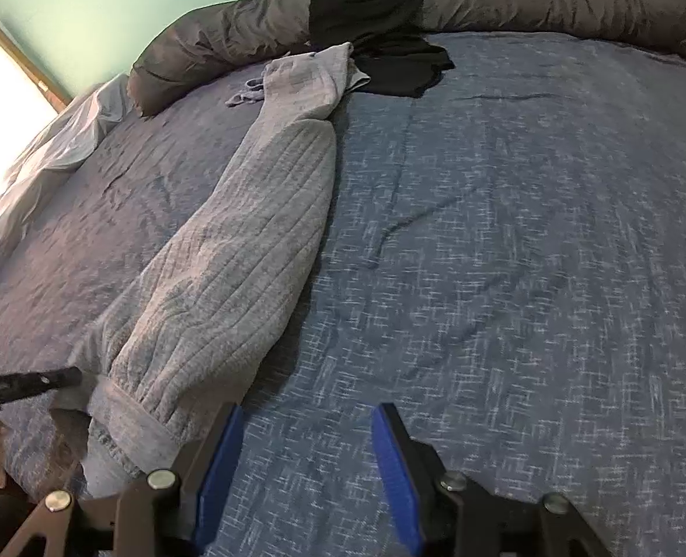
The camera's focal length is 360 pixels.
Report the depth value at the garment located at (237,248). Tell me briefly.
Approximately 0.314 metres.
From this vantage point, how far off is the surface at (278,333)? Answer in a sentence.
Its depth is about 0.292 metres.
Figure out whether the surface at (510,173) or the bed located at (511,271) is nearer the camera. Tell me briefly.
the bed located at (511,271)
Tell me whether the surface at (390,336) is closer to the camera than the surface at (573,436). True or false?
False.
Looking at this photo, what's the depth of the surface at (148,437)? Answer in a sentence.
The surface at (148,437) sits about 0.221 metres away.
